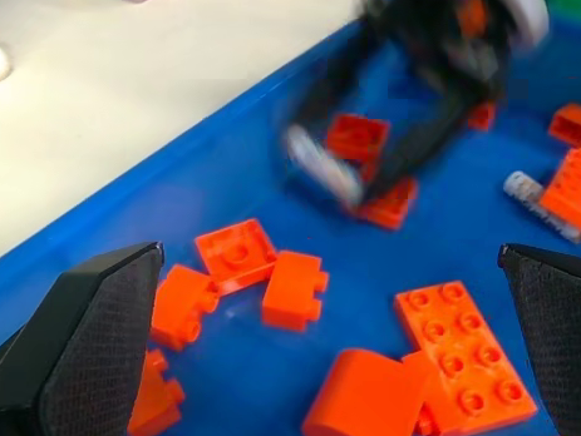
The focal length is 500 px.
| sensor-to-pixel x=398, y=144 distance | 21.2 centimetres |
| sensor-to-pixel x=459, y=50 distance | 20.7 centimetres |
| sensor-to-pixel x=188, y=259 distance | 23.0 centimetres |
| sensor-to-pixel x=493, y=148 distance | 29.6 centimetres |
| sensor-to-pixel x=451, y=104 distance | 21.0 centimetres |
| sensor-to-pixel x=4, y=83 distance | 36.1 centimetres |
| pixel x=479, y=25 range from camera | 20.4 centimetres |
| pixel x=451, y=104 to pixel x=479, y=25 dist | 3.4 centimetres |
